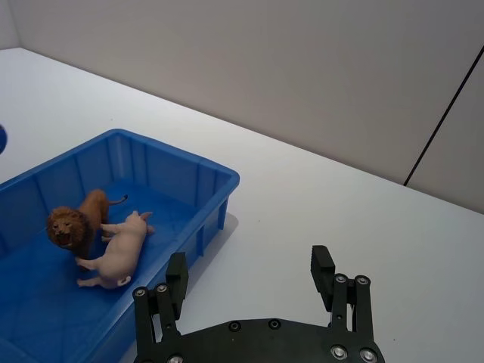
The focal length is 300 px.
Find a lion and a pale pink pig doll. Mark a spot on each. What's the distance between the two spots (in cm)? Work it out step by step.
Lion: pixel (72, 227), depth ≈ 25.2 cm
Pale pink pig doll: pixel (115, 266), depth ≈ 26.8 cm
Difference across the image ≈ 4.8 cm
Depth difference = 26.8 - 25.2 = 1.6 cm
Straight-line distance = √(difference across the image² + depth difference²) = √(4.8² + 1.6²) = 5.1 cm
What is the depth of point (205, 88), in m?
0.583
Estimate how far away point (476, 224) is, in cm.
44.2
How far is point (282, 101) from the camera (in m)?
0.528
